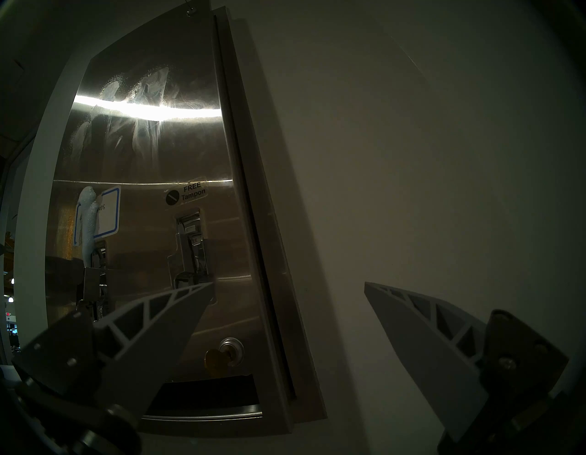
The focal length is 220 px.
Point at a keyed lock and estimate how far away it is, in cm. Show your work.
Pixel: (222, 357)
Opposite edges: (206, 370), (242, 345)
Size in pixels = sqrt((242 - 206)^2 + (370 - 345)^2) = 44 px
Actual size ≈ 3.2 cm
Depth = focal length * actual size / size in pixels = 220 * 3.2 / 44 = 16.0 cm
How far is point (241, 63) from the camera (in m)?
0.332
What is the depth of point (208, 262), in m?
0.194
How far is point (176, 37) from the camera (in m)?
0.304
